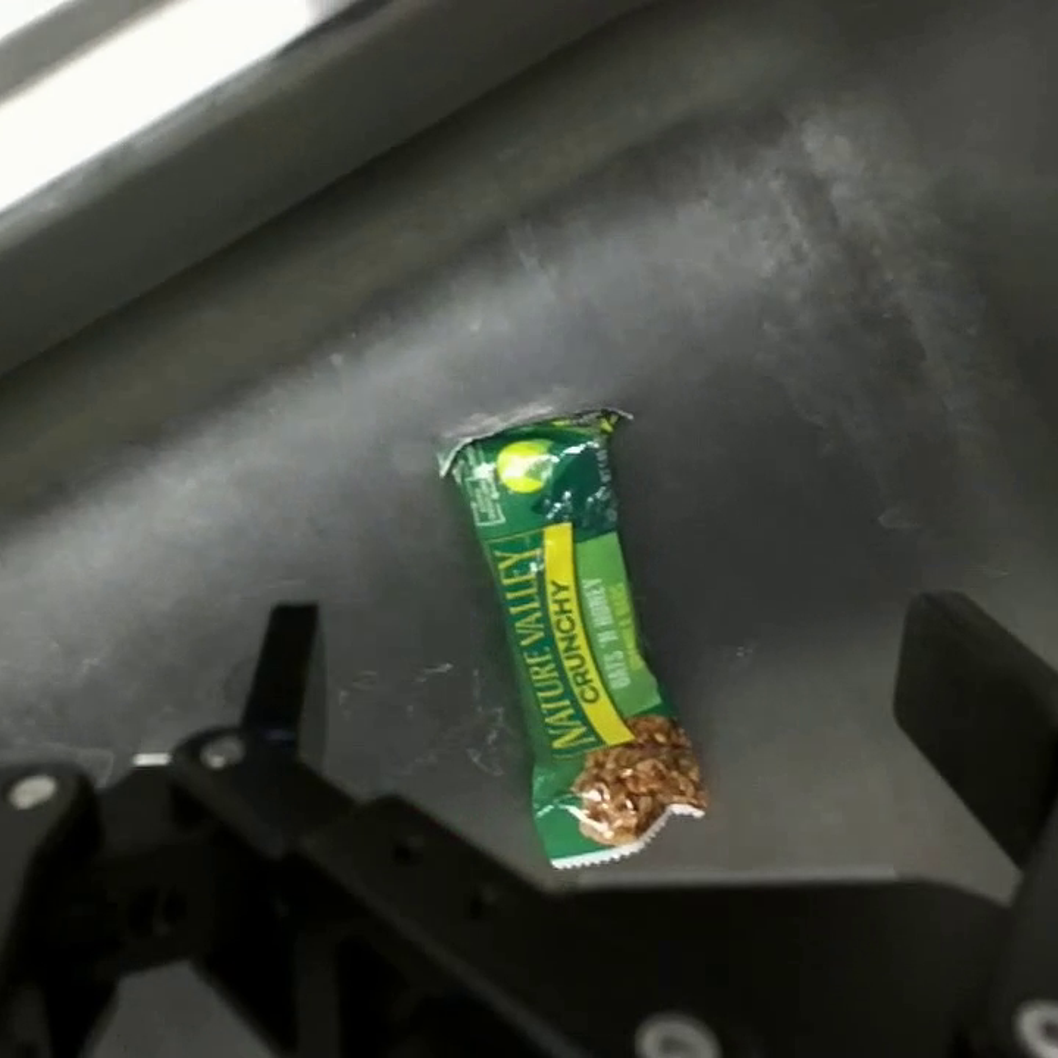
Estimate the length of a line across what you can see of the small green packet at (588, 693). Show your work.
Real size ≈ 12.9 cm
Edges: (528, 424), (624, 855)
Apparent size = √((624 - 528)² + (855 - 424)²) = 442 px
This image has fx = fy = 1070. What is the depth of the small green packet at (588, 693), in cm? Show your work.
Distance from the camera = focal length × real size / apparent size = 1070 × 12.9 / 442 = 31.2 cm
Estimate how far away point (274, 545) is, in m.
0.31
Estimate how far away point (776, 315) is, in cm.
30.3
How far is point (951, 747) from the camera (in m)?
0.14
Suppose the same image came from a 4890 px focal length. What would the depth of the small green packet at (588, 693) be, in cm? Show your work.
Distance from the camera = focal length × real size / apparent size = 4890 × 12.9 / 442 = 142.7 cm
